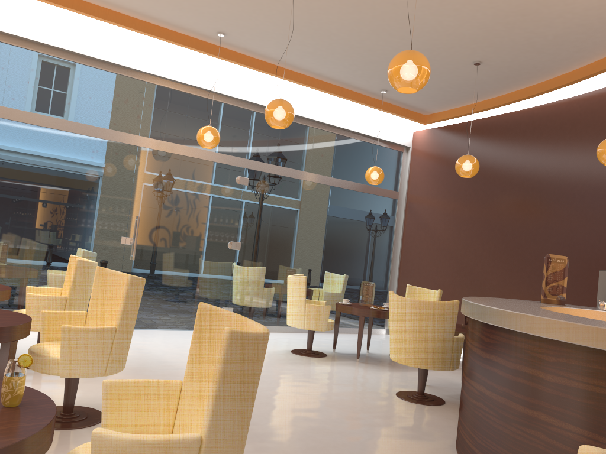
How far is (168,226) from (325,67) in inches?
126

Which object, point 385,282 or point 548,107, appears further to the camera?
point 385,282

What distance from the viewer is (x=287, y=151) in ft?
27.7

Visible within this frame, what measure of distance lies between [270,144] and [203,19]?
2.34m

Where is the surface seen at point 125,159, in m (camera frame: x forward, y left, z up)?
(7.07, 2.39, 0.90)

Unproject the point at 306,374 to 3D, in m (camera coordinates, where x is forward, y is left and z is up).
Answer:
(5.66, -0.04, -1.59)

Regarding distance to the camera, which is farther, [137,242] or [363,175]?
[363,175]

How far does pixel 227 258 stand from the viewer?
311 inches

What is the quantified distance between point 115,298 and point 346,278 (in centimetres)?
565

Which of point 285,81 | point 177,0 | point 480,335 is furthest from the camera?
point 285,81

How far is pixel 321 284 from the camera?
8.85 m

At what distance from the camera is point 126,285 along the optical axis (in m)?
3.44

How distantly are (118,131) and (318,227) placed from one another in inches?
138

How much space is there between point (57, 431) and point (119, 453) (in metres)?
2.08

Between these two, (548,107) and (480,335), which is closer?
(480,335)

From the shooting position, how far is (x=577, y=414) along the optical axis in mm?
2476

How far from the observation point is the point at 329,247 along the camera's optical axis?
8.92 m

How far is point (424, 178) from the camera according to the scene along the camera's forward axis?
372 inches

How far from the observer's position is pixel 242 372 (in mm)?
1720

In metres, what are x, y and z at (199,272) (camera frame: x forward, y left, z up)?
(7.66, 1.52, -0.66)

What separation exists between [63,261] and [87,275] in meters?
2.12

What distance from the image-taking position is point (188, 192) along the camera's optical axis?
755cm

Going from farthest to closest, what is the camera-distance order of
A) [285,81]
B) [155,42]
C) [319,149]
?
1. [319,149]
2. [285,81]
3. [155,42]
